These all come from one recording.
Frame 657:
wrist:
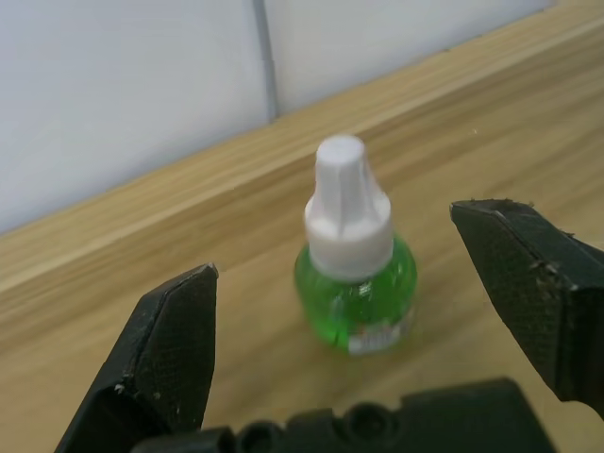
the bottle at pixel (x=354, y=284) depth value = 110 millimetres
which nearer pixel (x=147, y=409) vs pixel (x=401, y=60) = pixel (x=147, y=409)
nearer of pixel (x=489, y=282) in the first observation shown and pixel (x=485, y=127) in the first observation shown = pixel (x=489, y=282) in the first observation shown
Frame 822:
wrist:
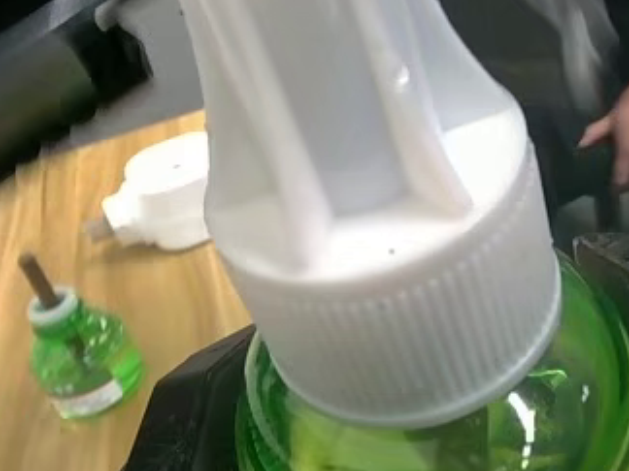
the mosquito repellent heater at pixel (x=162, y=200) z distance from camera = 425 millimetres
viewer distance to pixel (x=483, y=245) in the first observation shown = 88 millimetres
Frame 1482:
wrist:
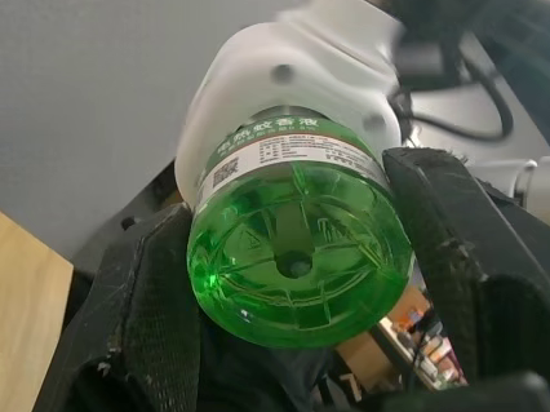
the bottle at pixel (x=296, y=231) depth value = 98 millimetres
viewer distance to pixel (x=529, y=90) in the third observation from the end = 252 millimetres
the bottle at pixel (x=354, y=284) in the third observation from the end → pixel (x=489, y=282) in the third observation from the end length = 37 millimetres
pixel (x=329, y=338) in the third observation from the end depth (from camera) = 125 millimetres
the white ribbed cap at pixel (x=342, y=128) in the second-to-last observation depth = 58 millimetres
